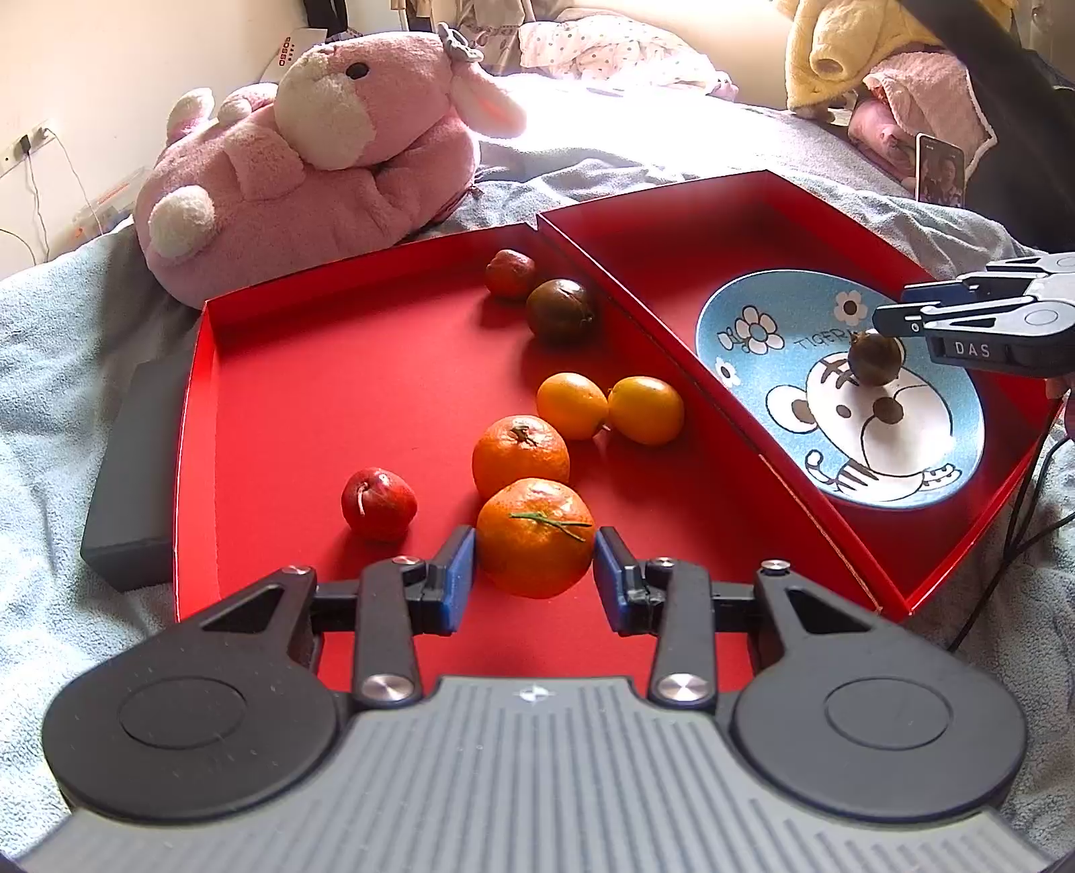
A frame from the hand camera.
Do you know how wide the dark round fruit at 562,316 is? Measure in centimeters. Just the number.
3.8
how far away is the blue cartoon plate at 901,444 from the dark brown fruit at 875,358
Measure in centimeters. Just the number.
6.0
